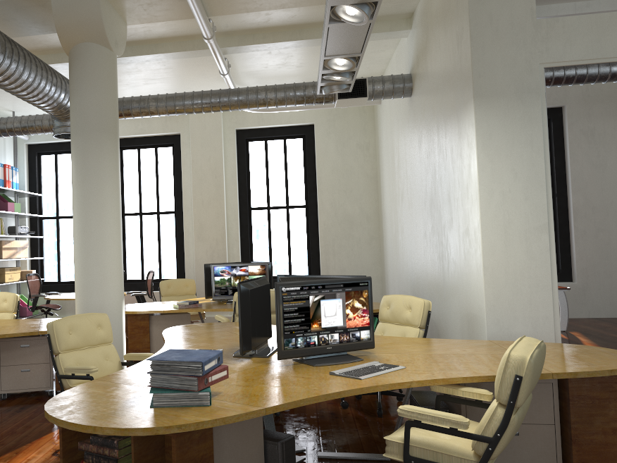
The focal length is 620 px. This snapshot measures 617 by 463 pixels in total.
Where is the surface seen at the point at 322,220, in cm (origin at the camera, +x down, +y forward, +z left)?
(-21, 1279, -26)

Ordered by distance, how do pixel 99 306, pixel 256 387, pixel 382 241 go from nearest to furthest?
pixel 256 387 < pixel 99 306 < pixel 382 241

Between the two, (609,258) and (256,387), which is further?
(609,258)

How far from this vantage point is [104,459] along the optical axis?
305cm

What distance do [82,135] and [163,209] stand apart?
13.4 metres

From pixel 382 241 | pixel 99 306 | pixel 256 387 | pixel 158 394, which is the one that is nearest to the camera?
pixel 158 394

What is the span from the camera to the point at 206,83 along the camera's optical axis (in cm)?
1092

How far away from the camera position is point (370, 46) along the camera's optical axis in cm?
965

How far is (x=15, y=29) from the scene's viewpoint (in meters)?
6.66

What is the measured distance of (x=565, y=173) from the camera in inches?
514

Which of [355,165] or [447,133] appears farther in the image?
[355,165]

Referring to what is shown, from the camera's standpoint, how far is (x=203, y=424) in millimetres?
2855

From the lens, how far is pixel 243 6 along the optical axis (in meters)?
6.77

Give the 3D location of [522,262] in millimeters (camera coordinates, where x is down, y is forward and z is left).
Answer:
(264, 5885, -1788)

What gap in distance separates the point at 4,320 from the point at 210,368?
16.0 ft

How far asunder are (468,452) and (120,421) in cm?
172

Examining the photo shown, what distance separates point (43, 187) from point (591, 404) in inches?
666

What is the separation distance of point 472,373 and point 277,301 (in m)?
1.22

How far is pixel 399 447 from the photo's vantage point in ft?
11.3

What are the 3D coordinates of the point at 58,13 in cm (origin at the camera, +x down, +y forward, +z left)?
(-222, 593, 249)

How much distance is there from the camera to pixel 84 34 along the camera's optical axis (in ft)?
19.9

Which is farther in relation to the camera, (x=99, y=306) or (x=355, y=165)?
(x=355, y=165)

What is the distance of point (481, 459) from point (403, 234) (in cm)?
688
